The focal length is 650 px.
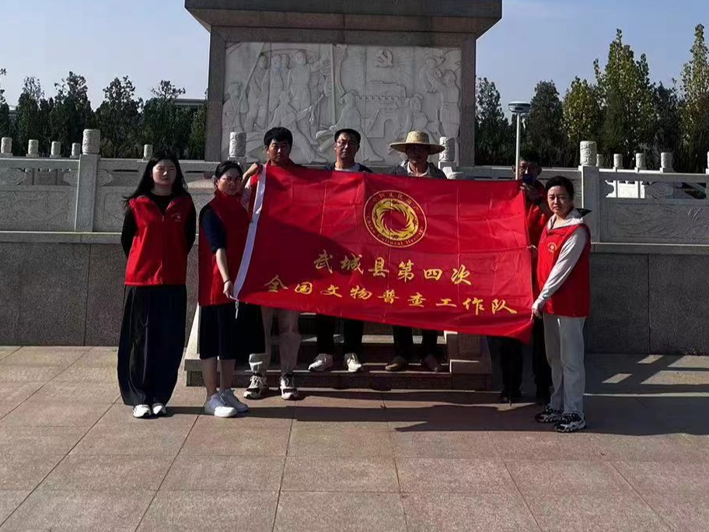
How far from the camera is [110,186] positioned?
711 cm

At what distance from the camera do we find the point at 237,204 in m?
4.55

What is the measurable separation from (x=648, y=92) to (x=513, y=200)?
31086mm

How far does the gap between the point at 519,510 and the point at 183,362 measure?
3782mm

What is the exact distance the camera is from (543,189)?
185 inches

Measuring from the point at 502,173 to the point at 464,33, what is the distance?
223cm

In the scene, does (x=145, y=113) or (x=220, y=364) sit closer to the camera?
(x=220, y=364)

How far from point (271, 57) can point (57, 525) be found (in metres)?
7.01

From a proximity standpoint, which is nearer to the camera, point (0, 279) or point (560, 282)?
point (560, 282)

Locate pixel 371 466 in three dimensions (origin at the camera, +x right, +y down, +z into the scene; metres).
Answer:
(0.09, 1.07, 3.46)

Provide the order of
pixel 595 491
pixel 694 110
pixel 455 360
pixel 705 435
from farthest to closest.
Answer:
pixel 694 110
pixel 455 360
pixel 705 435
pixel 595 491

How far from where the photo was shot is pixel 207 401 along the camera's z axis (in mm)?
4458

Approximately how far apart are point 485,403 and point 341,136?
229cm

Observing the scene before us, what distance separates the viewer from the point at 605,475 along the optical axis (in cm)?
334

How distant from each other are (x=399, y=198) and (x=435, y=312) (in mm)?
914

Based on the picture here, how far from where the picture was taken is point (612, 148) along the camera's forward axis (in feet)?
102

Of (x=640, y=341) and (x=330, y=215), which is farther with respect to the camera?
(x=640, y=341)

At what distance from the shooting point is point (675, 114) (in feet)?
109

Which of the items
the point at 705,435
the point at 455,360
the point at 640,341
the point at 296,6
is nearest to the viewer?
the point at 705,435

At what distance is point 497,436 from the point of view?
3.98 m

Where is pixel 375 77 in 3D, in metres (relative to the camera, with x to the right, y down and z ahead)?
(0.29, -2.52, 8.65)

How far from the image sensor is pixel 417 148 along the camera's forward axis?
16.8 feet

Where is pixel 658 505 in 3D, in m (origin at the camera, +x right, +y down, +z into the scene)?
(1.43, 1.13, 2.97)
